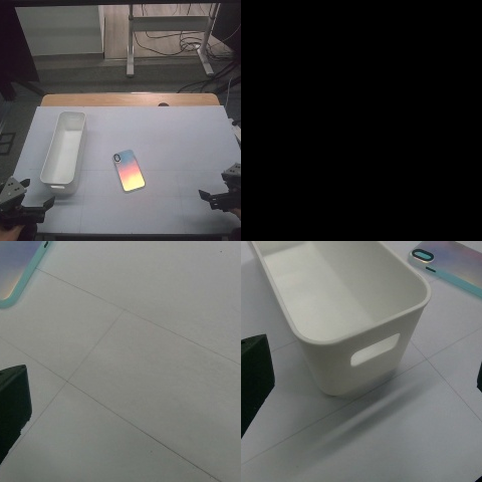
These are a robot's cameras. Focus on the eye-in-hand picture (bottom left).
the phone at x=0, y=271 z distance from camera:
249 millimeters
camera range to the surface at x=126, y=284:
238 millimeters
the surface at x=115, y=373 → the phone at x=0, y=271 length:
185 millimeters
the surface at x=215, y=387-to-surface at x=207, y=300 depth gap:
39 millimeters
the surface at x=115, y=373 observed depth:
194 millimeters
